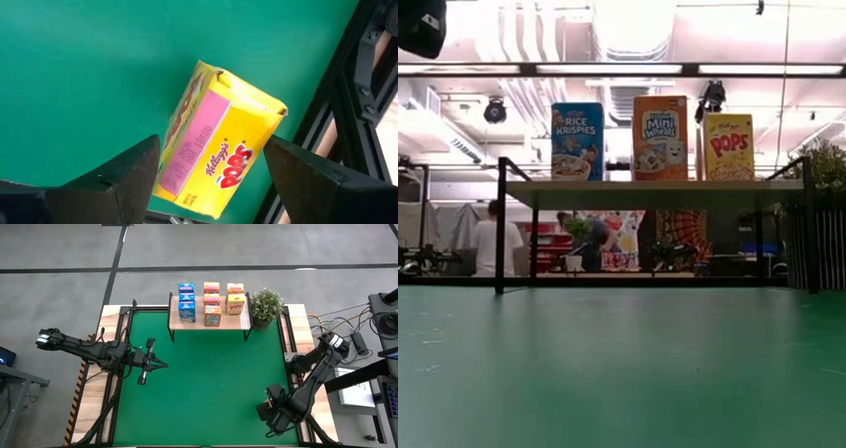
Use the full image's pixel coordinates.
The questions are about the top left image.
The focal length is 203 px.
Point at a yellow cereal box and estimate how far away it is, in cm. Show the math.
Position in the image: (217, 146)
Endpoints: (184, 207), (246, 81)
Span in pixels = √((246 - 184)² + (207 - 81)²) = 140 px
Actual span ≈ 7.6 cm
Depth = focal length · actual span / span in pixels = 203 · 7.6 / 140 = 11.0 cm
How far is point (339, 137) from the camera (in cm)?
17.2
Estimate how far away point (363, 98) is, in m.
0.169
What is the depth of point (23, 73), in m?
0.213
